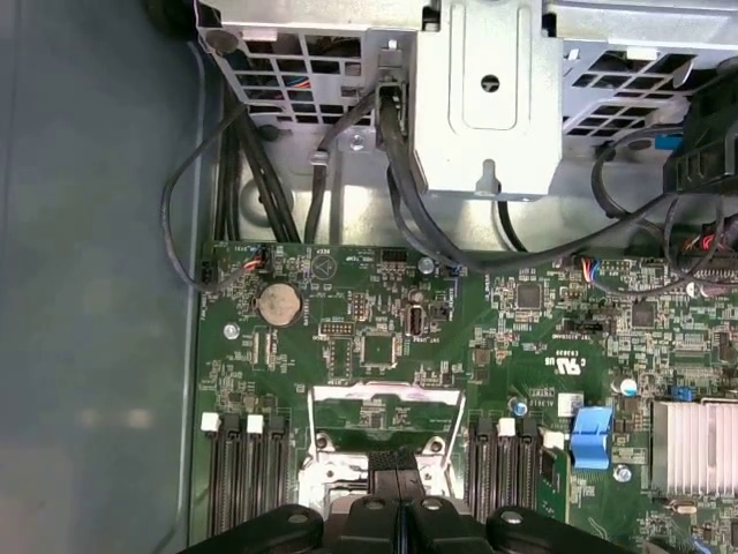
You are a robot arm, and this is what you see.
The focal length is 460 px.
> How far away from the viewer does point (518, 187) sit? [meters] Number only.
0.146
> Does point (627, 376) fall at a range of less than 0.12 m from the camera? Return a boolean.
False
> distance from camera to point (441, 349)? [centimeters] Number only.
22.5
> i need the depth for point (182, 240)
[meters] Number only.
0.206
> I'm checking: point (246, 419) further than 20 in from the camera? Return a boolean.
False
